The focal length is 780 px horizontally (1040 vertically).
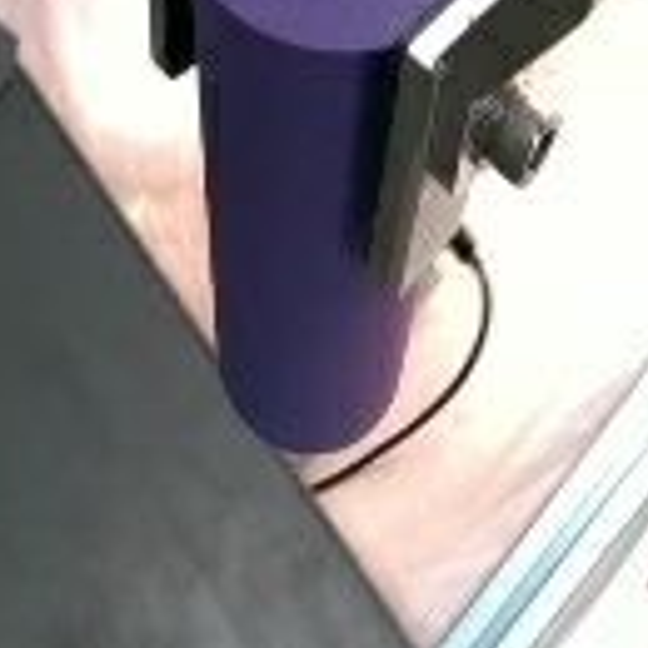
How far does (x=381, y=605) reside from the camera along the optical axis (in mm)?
471

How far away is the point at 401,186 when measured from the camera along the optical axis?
11.8cm

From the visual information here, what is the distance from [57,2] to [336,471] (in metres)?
0.410

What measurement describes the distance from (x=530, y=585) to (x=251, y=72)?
1.444 feet

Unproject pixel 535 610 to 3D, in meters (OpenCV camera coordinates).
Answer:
(0.128, 0.131, 0.495)

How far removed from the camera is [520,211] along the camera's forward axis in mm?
572

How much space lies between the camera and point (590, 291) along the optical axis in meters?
0.551

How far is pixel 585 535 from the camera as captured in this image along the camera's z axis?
1.612 feet

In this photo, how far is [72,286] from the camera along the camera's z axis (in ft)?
1.700

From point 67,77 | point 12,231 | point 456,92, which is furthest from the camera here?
point 67,77

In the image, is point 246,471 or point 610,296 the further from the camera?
point 610,296

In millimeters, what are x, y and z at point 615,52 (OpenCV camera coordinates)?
(206, -145, 571)

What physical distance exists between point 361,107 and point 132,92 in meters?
0.584

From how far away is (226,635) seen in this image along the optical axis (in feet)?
1.418

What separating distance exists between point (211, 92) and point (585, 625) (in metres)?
0.449

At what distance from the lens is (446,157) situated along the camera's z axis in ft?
0.363

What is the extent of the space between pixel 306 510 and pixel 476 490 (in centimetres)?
13.3

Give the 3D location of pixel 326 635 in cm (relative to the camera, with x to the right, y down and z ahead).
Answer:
(0.0, 13.2, 44.9)

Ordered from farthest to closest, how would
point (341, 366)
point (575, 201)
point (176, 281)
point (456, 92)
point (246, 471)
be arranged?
point (176, 281)
point (575, 201)
point (246, 471)
point (341, 366)
point (456, 92)

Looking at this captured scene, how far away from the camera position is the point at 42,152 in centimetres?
57.1

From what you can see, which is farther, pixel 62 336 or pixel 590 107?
pixel 590 107

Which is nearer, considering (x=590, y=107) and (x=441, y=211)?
(x=441, y=211)

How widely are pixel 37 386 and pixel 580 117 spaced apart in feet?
1.307
